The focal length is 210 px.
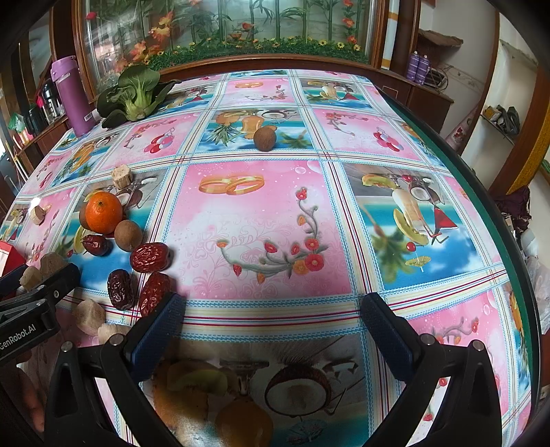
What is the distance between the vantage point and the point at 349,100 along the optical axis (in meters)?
0.311

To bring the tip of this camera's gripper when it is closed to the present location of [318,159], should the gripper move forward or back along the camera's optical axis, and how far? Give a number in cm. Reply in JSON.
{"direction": "forward", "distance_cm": 6.1}

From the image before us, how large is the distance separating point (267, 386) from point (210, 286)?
65 millimetres

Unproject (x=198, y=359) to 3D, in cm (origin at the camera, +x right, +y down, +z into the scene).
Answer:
(-3.9, 6.6, 9.2)

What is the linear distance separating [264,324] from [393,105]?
458mm

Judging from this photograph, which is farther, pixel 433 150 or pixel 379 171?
pixel 433 150

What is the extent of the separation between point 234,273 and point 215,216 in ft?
0.156

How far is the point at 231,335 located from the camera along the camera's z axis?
10.1cm

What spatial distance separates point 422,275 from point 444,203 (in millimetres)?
104

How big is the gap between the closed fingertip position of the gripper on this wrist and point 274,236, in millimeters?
36

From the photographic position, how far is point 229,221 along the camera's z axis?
146 millimetres

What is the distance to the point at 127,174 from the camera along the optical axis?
0.533 feet

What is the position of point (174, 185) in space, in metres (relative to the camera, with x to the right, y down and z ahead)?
(-0.086, -0.042, 0.169)

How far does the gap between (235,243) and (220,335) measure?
0.059 meters

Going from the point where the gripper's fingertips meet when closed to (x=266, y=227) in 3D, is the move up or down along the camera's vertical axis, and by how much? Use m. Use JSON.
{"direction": "up", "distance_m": 0.040}

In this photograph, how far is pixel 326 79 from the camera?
34.9 centimetres

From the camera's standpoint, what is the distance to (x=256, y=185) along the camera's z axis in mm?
167

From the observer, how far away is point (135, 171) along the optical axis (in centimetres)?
18.4

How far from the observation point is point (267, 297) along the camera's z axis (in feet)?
0.376

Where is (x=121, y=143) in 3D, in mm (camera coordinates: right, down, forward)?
(-225, -133, 234)

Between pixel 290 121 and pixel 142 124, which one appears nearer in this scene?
pixel 290 121

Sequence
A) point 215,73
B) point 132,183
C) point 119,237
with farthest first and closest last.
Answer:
point 215,73 > point 132,183 > point 119,237

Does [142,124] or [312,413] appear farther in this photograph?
[142,124]

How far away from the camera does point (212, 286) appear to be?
11.7 cm

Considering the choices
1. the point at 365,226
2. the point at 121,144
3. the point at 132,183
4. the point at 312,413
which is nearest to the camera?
the point at 312,413

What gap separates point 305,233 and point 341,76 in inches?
17.24

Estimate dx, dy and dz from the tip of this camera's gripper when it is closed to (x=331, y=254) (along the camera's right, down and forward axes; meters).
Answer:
(0.036, -0.022, 0.001)
